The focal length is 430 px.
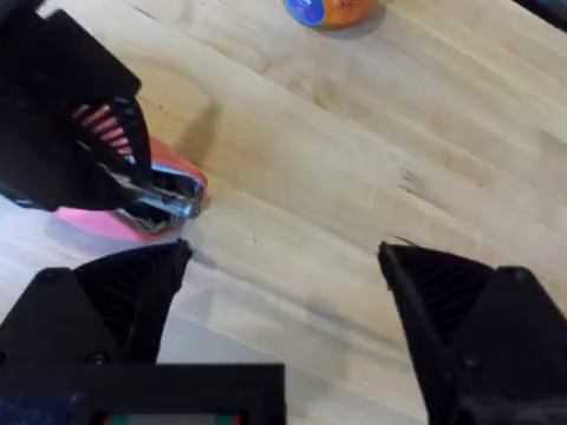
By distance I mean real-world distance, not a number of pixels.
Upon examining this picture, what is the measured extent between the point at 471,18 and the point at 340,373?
0.522 m

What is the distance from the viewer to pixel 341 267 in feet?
1.602

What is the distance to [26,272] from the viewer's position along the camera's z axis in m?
0.401

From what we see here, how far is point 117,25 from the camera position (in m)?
0.472

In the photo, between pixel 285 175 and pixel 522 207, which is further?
pixel 522 207

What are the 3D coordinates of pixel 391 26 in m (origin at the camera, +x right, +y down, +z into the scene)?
(0.144, -0.249, 0.575)

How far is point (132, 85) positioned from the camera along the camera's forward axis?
8.94 inches

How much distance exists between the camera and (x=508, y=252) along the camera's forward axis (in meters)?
0.554

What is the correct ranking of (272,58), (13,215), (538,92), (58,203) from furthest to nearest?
(538,92), (272,58), (13,215), (58,203)

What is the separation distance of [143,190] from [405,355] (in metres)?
0.363

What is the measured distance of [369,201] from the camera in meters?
0.514

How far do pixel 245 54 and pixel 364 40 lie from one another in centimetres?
16.3

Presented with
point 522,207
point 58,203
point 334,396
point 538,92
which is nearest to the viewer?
point 58,203

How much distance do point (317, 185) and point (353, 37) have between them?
211 millimetres

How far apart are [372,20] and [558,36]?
31.6 centimetres

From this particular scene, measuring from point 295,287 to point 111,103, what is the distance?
302mm

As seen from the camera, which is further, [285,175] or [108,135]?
[285,175]

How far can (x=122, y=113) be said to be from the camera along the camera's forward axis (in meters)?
0.227

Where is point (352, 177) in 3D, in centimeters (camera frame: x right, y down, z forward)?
(8.2, -4.2, 51.4)

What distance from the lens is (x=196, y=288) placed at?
1.447ft

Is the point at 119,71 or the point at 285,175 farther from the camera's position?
the point at 285,175

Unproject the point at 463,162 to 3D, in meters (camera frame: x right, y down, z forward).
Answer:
(0.234, -0.066, 0.563)

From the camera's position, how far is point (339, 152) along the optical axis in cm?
51.6
